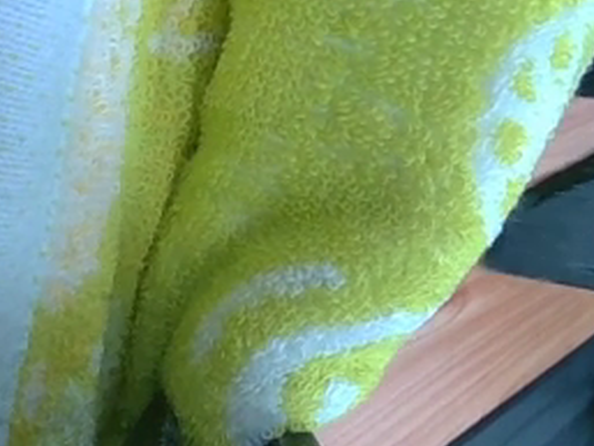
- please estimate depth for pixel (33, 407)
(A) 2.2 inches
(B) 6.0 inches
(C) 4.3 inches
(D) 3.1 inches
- (C) 4.3 inches
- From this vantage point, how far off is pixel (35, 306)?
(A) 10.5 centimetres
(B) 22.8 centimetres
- (A) 10.5 centimetres
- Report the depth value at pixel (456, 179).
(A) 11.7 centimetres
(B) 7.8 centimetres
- (A) 11.7 centimetres
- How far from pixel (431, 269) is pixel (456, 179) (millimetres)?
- 12 millimetres
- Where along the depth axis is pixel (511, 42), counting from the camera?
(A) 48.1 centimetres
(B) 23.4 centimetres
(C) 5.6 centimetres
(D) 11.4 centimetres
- (D) 11.4 centimetres
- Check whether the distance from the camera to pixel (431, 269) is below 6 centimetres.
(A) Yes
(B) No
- (B) No
